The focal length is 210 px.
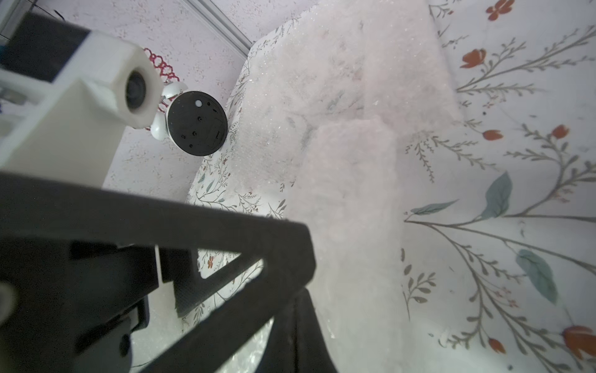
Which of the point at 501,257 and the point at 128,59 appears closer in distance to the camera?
the point at 128,59

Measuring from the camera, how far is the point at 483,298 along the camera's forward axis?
0.382ft

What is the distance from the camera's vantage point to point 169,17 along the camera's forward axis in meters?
0.494

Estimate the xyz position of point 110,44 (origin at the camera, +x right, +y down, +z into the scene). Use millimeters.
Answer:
(-69, -48, 78)

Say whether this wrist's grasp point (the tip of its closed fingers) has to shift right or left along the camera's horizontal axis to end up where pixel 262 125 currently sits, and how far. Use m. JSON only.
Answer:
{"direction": "left", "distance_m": 0.058}

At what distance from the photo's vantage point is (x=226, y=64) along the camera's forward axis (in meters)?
0.595

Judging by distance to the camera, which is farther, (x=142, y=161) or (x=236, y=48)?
(x=236, y=48)

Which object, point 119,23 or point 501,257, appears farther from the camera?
point 119,23

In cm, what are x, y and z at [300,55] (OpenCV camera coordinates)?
(0.8, -20.0, 35.2)

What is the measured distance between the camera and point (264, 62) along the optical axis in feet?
1.459

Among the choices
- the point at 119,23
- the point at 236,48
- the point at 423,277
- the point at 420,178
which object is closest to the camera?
the point at 423,277

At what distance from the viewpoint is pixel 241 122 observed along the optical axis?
1.382 feet

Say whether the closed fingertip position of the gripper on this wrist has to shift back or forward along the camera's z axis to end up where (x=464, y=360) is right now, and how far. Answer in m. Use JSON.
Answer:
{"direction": "forward", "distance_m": 0.018}

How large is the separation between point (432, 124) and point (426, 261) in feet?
0.328

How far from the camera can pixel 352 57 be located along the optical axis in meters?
0.261

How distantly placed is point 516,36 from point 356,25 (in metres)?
0.178

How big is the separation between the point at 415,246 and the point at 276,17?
0.538 m

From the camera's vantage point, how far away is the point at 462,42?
17.3cm

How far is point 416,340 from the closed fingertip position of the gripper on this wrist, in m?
0.093

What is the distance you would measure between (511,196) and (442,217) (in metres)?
0.037

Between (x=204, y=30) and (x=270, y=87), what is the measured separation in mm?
323

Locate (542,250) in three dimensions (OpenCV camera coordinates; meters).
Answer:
(0.128, 0.033, 0.108)

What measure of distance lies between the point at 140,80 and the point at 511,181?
7.95 inches

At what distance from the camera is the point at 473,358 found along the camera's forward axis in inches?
4.39

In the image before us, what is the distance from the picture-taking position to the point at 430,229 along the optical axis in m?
0.145

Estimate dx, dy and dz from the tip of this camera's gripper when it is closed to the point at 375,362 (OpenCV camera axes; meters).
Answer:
(0.054, 0.062, 0.045)

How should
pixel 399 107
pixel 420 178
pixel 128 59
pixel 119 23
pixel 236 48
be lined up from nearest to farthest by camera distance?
pixel 128 59, pixel 420 178, pixel 399 107, pixel 119 23, pixel 236 48
